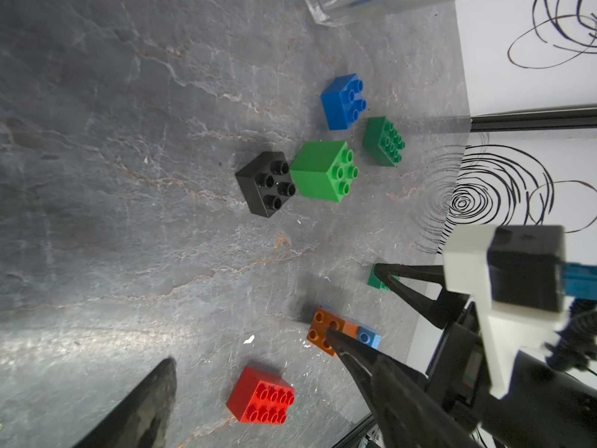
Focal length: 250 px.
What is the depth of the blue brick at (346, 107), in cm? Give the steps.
True span: about 4.1 cm
Endpoints: (338, 77), (351, 125)
Apparent span = sqrt((351 - 338)^2 + (125 - 77)^2) = 50 px
Distance = focal length * true span / apparent span = 250 * 4.1 / 50 = 20.5 cm
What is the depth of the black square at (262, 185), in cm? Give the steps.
True span: about 3.5 cm
Endpoints: (243, 194), (290, 174)
Apparent span = sqrt((290 - 243)^2 + (194 - 174)^2) = 51 px
Distance = focal length * true span / apparent span = 250 * 3.5 / 51 = 17.2 cm
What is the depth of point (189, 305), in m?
0.164
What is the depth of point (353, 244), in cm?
31.4
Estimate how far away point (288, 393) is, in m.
0.233
